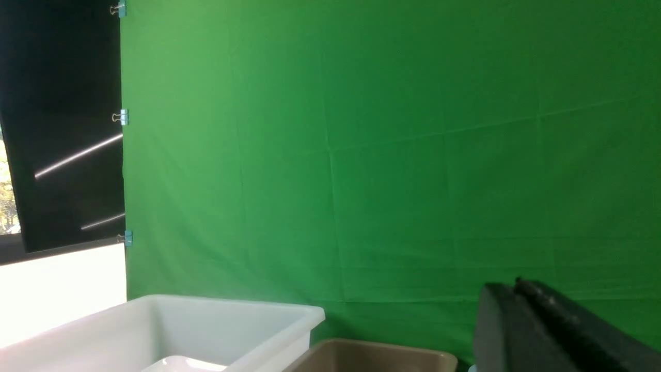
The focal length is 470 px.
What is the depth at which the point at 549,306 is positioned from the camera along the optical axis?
94mm

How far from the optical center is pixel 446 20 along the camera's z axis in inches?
26.36

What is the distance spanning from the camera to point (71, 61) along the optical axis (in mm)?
1061

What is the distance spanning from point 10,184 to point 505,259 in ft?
3.216

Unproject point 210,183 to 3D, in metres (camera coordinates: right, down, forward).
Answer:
(-0.244, -0.020, 0.882)

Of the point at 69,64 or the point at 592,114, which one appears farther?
the point at 69,64

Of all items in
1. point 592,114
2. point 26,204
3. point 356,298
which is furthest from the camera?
point 26,204

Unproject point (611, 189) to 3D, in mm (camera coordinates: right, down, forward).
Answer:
(341, -7, 591)

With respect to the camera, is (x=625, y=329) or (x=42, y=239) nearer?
(x=625, y=329)

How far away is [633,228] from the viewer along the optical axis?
58.4 centimetres

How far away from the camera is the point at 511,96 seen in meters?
0.637

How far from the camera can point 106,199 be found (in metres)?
1.070

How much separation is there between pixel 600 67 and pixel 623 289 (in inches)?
11.05

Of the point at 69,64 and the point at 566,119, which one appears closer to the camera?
the point at 566,119

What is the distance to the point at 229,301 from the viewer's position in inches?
33.14

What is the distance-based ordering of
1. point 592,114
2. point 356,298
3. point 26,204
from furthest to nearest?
point 26,204
point 356,298
point 592,114

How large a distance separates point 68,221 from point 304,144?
65.0 cm

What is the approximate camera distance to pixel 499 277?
658 mm

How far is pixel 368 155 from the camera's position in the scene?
734 mm

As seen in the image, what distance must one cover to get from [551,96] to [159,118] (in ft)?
2.329

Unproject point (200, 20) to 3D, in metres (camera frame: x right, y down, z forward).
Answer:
(-0.260, -0.323, 0.874)

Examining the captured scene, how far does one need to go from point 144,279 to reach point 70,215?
0.274 metres

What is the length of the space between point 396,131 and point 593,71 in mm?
268
